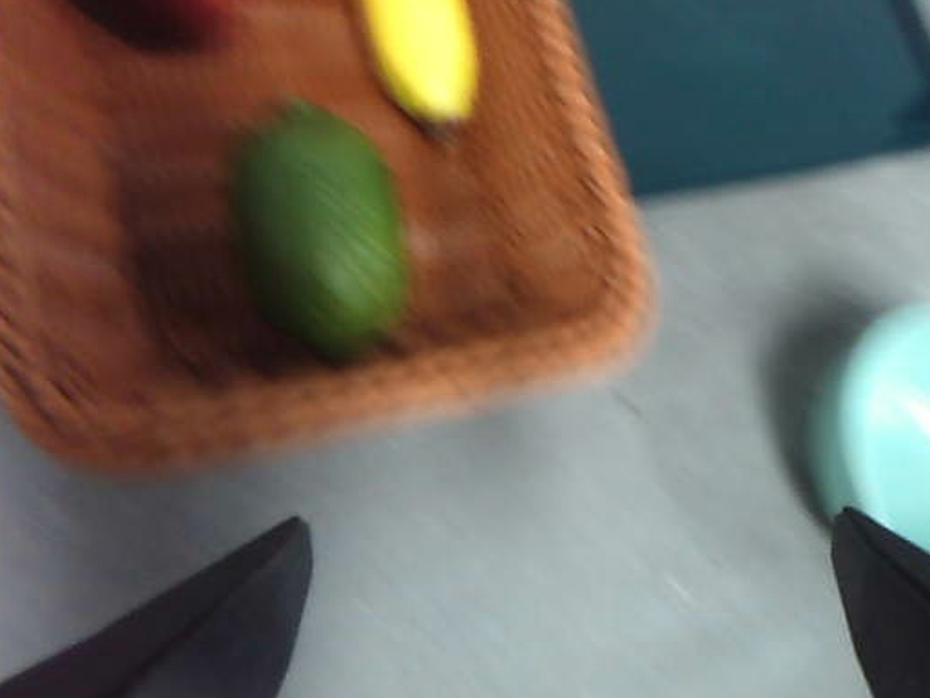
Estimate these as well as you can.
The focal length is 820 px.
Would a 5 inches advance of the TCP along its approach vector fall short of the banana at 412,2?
Yes

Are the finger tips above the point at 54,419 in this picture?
No

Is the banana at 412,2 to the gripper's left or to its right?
Left

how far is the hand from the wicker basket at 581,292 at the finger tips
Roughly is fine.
Around 18 centimeters

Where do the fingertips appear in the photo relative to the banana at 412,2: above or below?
Below

